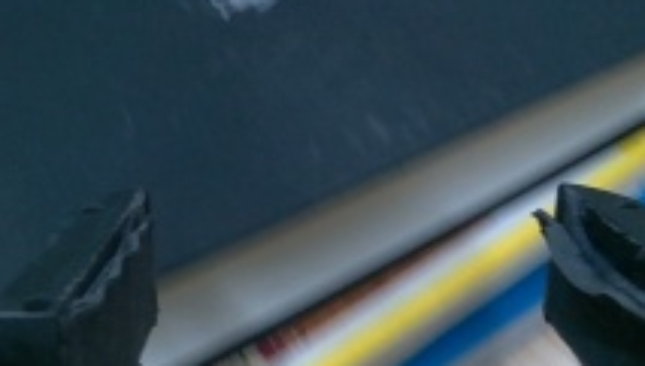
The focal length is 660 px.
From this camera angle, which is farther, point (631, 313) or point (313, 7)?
point (313, 7)

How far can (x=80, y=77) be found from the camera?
6.47 inches

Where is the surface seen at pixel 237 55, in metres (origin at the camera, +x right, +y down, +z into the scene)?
(-0.022, -0.033, 0.170)

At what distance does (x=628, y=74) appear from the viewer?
6.97 inches

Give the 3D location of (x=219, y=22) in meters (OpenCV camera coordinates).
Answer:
(-0.028, -0.044, 0.179)

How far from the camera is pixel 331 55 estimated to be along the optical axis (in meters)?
0.170

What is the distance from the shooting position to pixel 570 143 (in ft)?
0.612

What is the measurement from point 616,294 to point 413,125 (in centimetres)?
8.1

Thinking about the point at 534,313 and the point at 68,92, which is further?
the point at 534,313

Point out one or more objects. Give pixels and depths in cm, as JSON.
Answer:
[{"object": "blue book", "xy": [501, 310], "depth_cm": 19.9}]

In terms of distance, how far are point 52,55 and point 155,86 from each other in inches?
1.23

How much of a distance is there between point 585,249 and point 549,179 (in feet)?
0.348

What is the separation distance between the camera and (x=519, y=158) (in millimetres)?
175

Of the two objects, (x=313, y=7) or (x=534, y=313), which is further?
(x=534, y=313)

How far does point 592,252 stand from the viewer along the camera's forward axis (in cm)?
8.9

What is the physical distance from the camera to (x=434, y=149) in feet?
0.496

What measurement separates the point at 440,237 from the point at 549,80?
0.160 feet

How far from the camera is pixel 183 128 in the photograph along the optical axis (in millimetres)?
151
